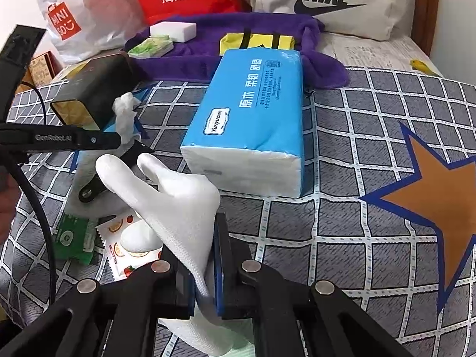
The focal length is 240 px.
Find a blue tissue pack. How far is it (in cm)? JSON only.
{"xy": [244, 138], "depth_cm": 16.0}
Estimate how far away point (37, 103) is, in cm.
43.4
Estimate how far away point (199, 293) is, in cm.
8.8
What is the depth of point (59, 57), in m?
0.777
